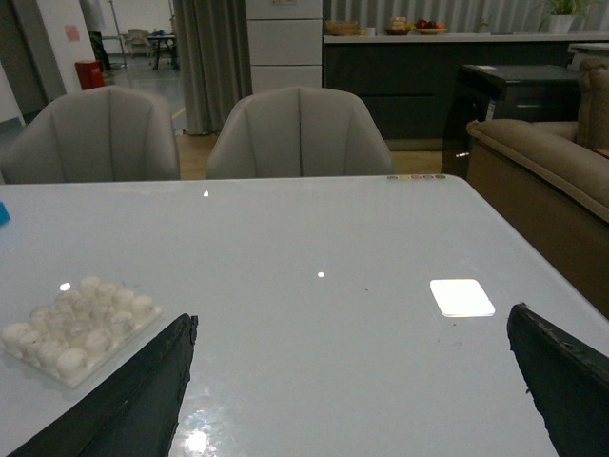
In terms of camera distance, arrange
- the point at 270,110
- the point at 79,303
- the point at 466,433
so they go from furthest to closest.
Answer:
the point at 270,110 > the point at 79,303 > the point at 466,433

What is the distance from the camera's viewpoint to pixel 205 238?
0.677 metres

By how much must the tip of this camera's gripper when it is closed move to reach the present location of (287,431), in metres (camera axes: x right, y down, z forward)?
(-0.024, 0.165, 0.255)

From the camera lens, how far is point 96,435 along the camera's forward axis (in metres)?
0.062

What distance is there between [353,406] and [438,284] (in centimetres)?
24.6

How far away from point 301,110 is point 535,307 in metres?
0.670

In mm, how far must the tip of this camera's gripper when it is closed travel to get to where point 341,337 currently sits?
376

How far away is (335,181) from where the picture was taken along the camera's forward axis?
35.56 inches

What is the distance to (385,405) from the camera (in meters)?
0.379

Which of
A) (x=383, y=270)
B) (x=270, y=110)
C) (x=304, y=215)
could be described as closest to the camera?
(x=383, y=270)

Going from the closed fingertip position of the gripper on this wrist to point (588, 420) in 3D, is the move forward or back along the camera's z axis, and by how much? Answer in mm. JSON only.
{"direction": "back", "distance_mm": 26}

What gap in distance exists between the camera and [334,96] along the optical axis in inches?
36.71

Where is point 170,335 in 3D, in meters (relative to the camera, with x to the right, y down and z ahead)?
(-0.031, 0.024, 0.088)

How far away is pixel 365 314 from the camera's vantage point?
1.623ft

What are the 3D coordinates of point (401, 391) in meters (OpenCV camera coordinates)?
(0.100, 0.165, 0.392)

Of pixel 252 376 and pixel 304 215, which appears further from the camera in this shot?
pixel 304 215

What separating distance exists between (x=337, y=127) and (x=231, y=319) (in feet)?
2.020

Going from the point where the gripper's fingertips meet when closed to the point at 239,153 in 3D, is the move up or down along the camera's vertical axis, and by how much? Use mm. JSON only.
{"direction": "up", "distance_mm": 218}

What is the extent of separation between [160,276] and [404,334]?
36.5 centimetres

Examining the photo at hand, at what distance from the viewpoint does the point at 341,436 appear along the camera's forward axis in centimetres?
35.1

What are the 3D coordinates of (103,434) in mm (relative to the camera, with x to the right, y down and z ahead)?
(-34, 34, 63)

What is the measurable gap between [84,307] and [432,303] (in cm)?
44.0

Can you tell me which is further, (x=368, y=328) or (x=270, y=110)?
(x=270, y=110)

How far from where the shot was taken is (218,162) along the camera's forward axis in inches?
36.35

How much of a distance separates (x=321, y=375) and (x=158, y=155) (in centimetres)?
73.5

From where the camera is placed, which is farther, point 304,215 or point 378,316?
point 304,215

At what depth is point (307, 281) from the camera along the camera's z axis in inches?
22.10
